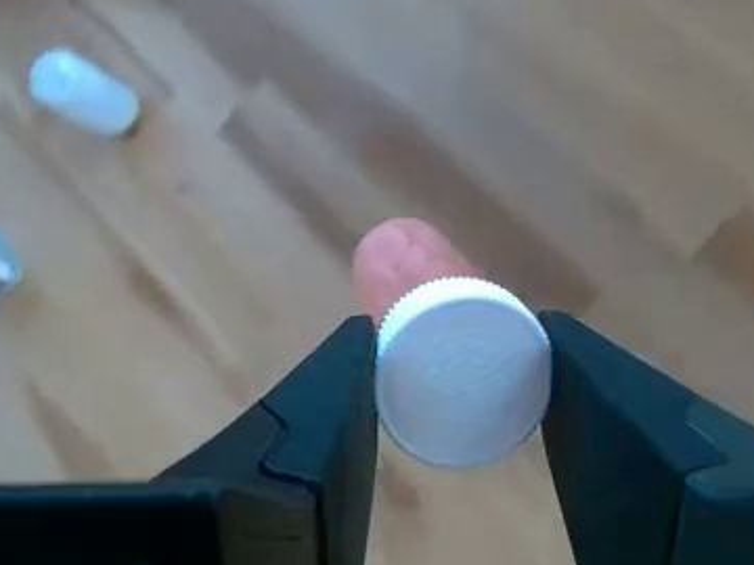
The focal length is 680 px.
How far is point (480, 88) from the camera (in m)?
0.380
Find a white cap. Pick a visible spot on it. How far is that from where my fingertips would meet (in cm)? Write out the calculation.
Where the fingertips would meet: at (463, 342), depth ≈ 10.9 cm
White cap: at (463, 344), depth ≈ 9.2 cm
Ahead = object depth - fingertip depth = 9.2 - 10.9 = -1.7 cm
Right of the fingertips ≈ -0.2 cm
Down from the fingertips ≈ -0.3 cm
Total distance = sqrt(ahead^2 + right^2 + down^2) = sqrt((-1.7)^2 + (-0.2)^2 + (-0.3)^2) = 1.7 cm
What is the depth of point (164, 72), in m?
0.425
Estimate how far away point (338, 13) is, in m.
0.406
